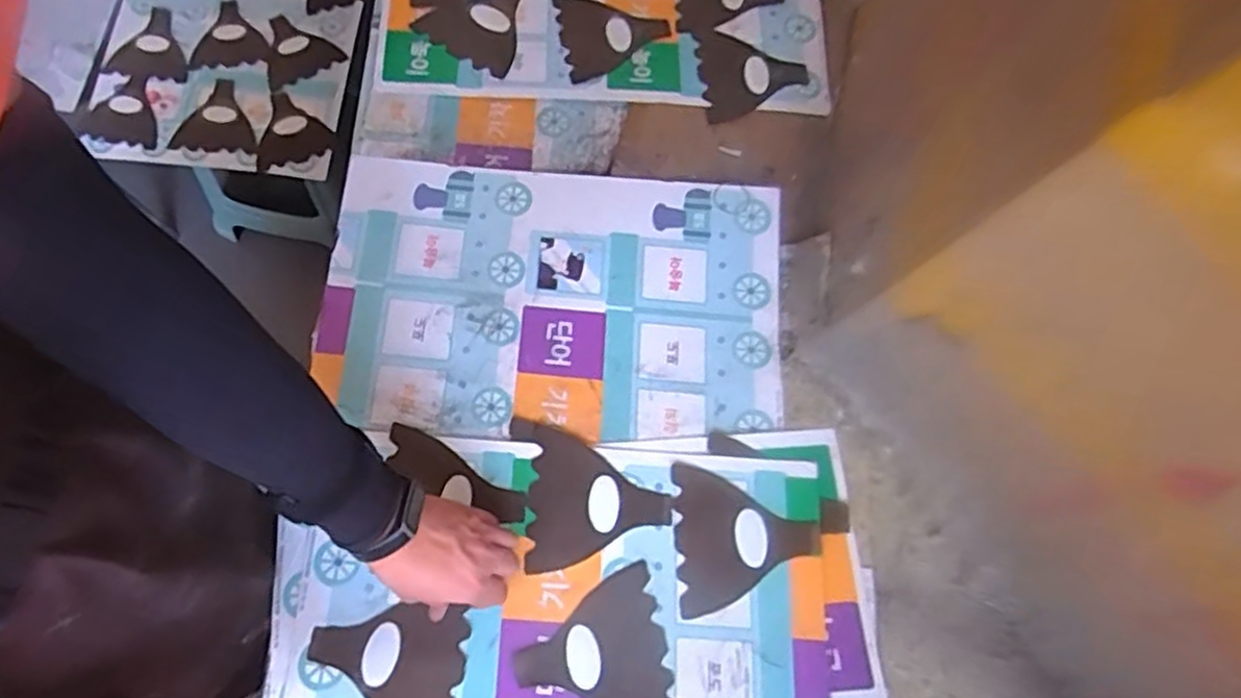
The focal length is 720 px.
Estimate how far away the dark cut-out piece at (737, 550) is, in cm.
64.0
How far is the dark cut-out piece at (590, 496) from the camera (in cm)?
65.3
